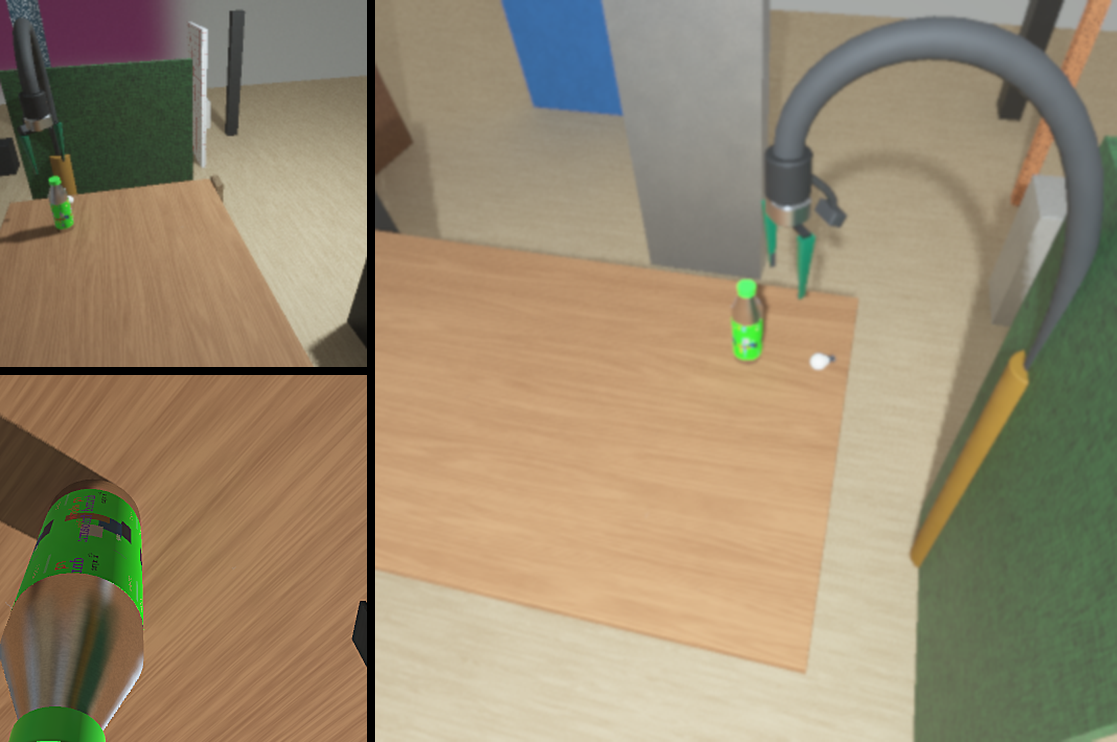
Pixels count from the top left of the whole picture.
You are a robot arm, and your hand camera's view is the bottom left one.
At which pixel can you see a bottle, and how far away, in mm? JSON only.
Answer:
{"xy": [73, 640], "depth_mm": 174}

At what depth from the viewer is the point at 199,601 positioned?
1.103 feet

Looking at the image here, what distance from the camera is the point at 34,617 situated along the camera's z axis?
181mm

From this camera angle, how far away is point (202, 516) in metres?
0.307

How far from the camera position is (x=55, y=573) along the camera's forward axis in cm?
20.0

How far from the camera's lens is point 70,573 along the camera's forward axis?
0.199 metres

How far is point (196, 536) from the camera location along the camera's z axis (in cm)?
31.3

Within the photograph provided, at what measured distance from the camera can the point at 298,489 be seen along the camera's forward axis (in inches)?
11.96

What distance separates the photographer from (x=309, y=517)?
12.34 inches
